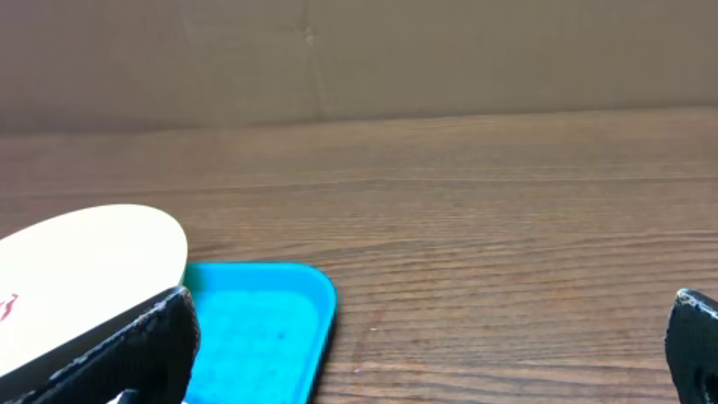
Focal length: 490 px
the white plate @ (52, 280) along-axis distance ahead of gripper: 21.4 cm
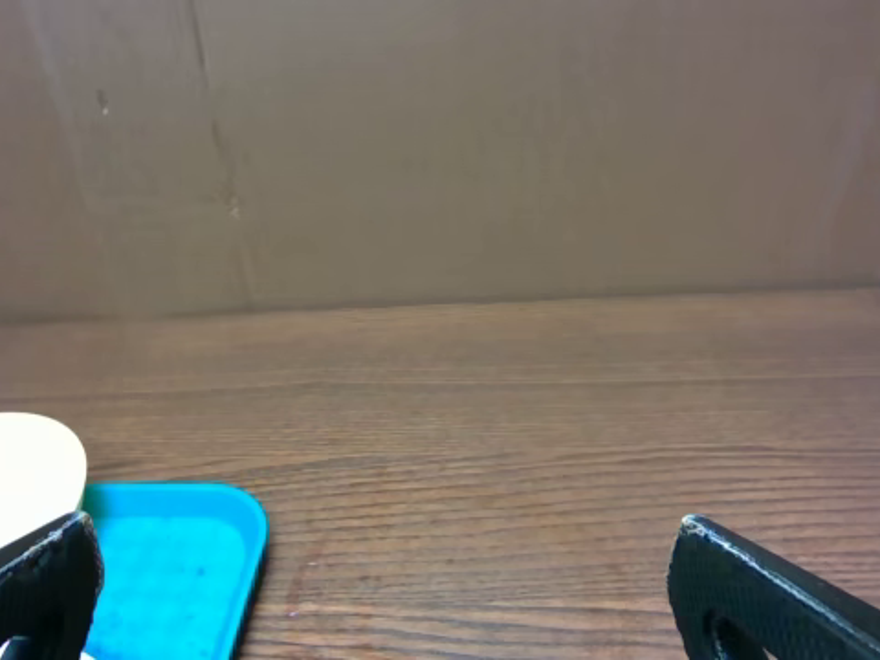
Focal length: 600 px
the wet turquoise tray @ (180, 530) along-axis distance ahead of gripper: 19.8 cm
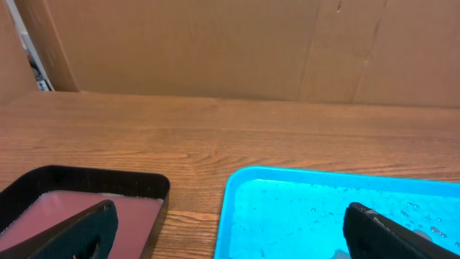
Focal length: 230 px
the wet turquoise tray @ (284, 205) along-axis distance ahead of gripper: 16.2 cm
